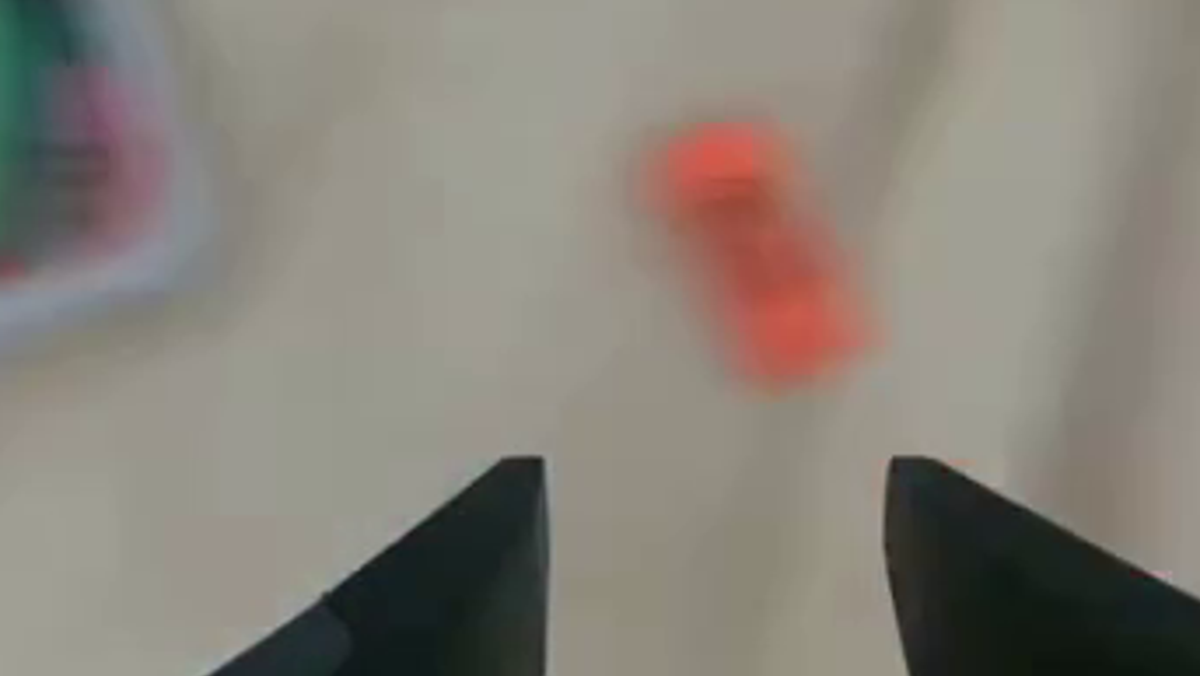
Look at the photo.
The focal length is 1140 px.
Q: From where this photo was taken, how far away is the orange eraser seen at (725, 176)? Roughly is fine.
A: 21 centimetres
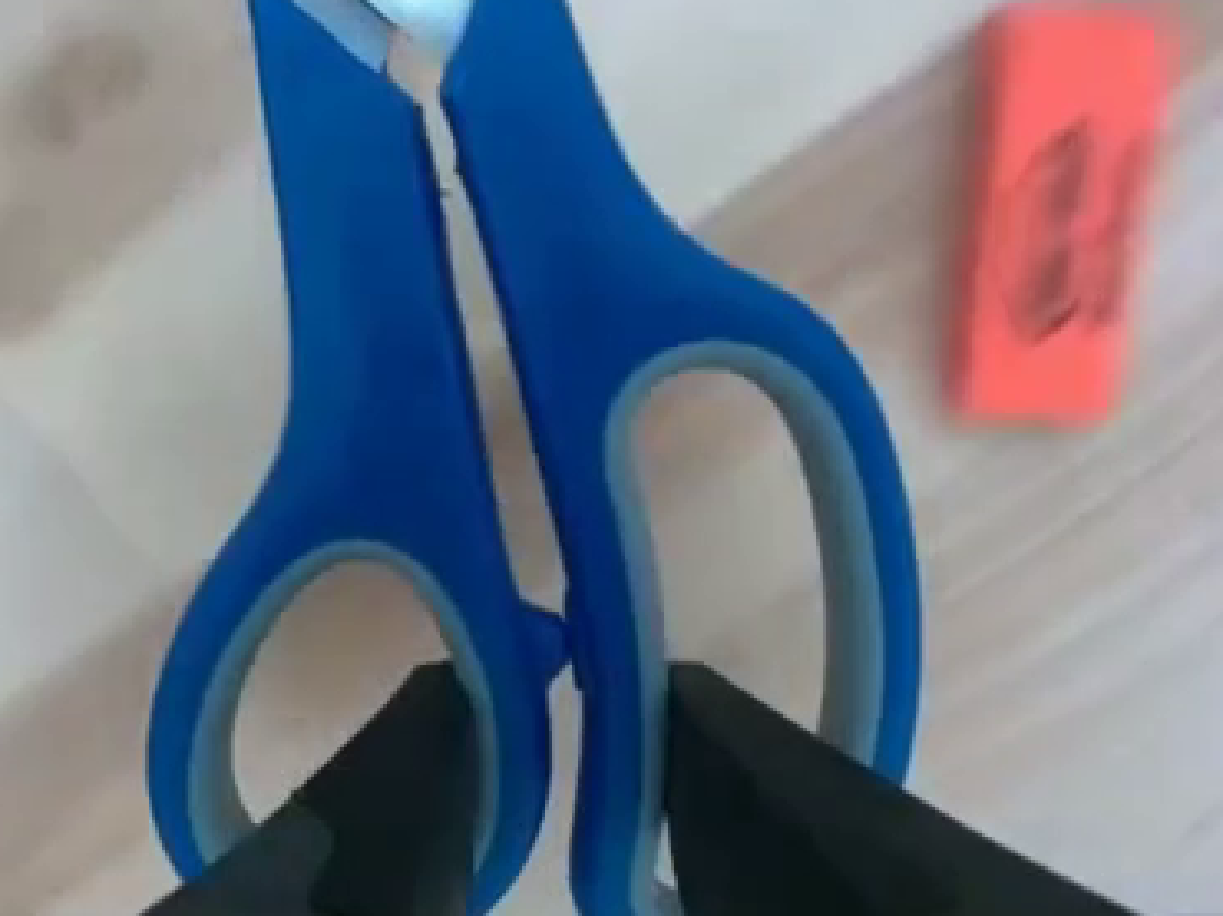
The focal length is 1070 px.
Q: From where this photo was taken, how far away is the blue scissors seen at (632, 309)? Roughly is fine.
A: 9 centimetres
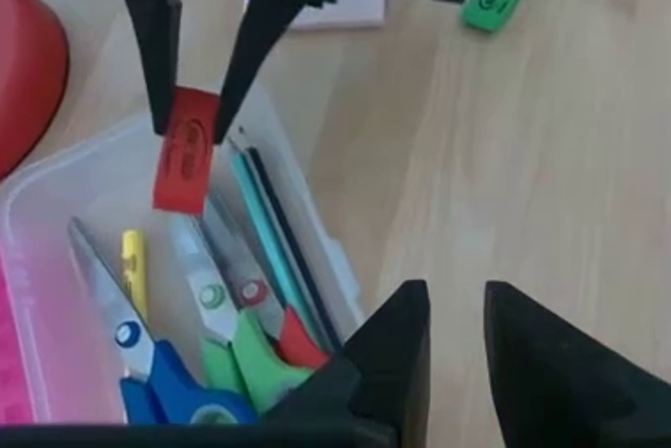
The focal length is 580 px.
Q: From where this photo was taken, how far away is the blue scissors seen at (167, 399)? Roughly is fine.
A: 21 centimetres
